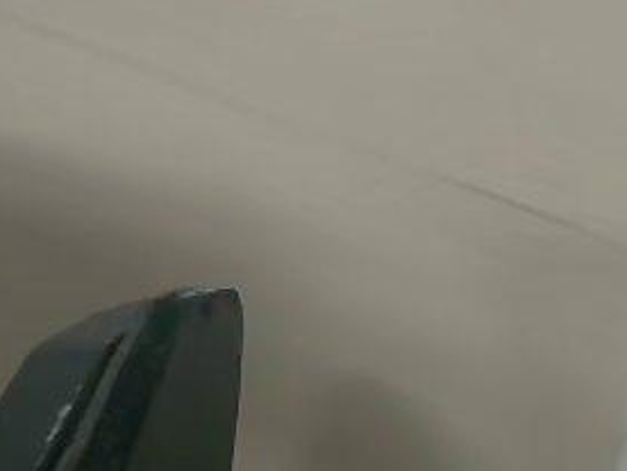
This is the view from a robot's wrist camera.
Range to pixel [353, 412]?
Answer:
Roughly 134mm from the viewpoint.
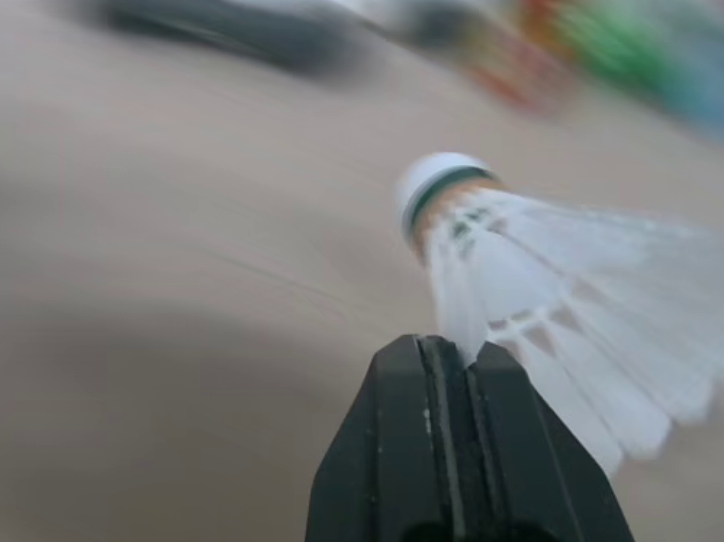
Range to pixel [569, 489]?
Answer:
Roughly 59mm from the viewpoint.
